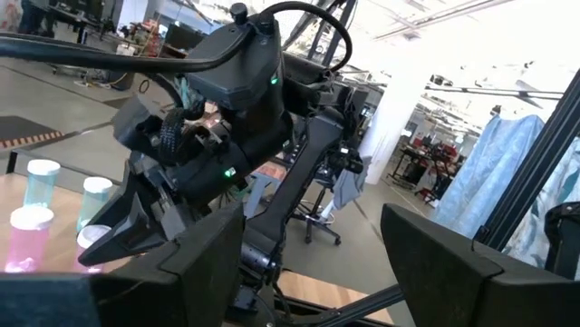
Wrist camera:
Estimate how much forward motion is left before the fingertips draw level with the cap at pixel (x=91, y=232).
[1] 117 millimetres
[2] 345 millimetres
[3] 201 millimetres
[1]
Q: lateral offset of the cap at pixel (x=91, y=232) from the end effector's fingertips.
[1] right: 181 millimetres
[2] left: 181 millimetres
[2]
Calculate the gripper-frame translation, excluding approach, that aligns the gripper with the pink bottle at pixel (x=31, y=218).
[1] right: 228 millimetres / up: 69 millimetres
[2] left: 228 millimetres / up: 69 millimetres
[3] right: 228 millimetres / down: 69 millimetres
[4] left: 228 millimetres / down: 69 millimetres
[4]
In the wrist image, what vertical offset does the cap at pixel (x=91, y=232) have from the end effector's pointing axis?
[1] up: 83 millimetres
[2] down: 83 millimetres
[2]
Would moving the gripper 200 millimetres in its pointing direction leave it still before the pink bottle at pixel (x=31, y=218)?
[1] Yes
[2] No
[2]
